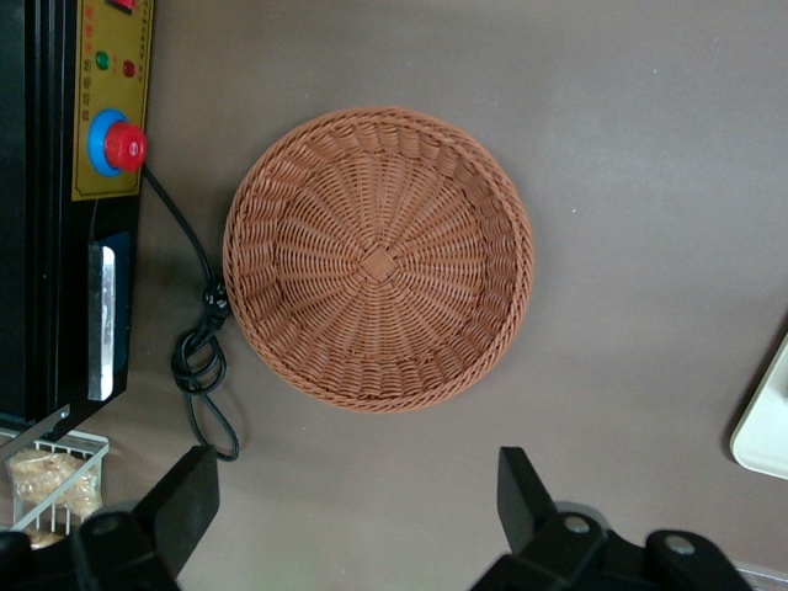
**how far do I still have to push forward to be even with the basket located at (378,256)
(in cm) Leave out the unit.**
33.4

**camera image wise should i go up or down to be aiming at the basket located at (378,256)**
up

